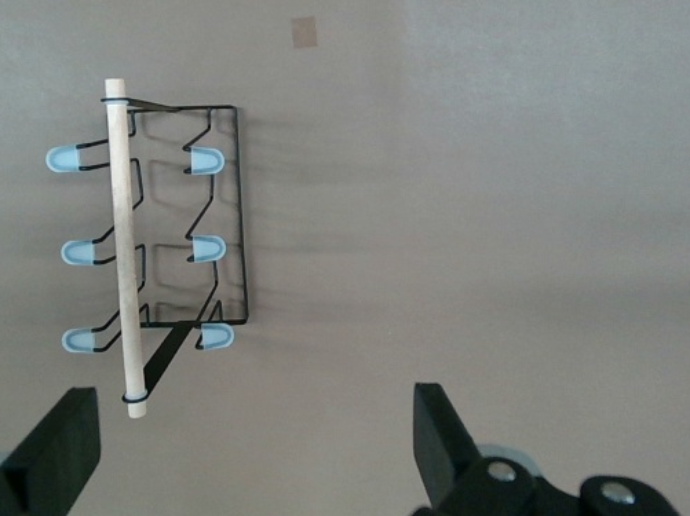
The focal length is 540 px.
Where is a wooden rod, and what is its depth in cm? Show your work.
Location: (128, 242)
Endpoints: (114, 78), (135, 417)
Span in pixels = sqrt((135 - 114)^2 + (417 - 78)^2) = 340 px
Actual span: about 24.2 cm
Depth = focal length * actual span / span in pixels = 540 * 24.2 / 340 = 38.4 cm
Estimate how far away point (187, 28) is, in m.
0.53
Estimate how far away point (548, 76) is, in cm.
53.0
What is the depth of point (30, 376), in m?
0.58
